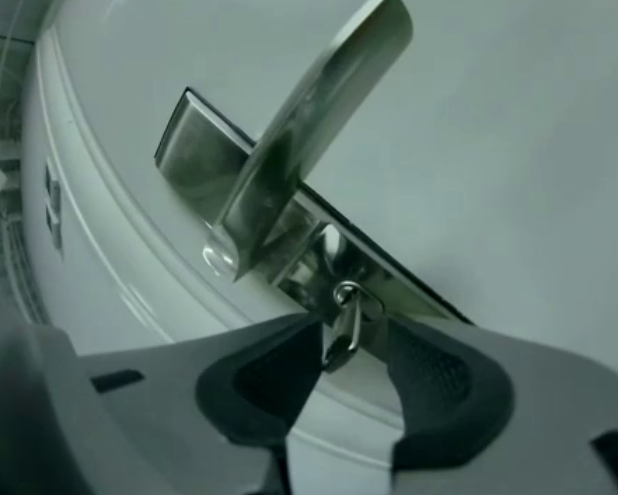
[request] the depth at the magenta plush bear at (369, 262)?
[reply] I don't see any magenta plush bear in this image.
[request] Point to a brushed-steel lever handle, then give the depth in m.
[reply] (324, 107), 0.057m
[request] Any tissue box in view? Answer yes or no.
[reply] no
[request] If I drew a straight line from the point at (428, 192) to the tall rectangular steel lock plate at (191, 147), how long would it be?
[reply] 0.167m
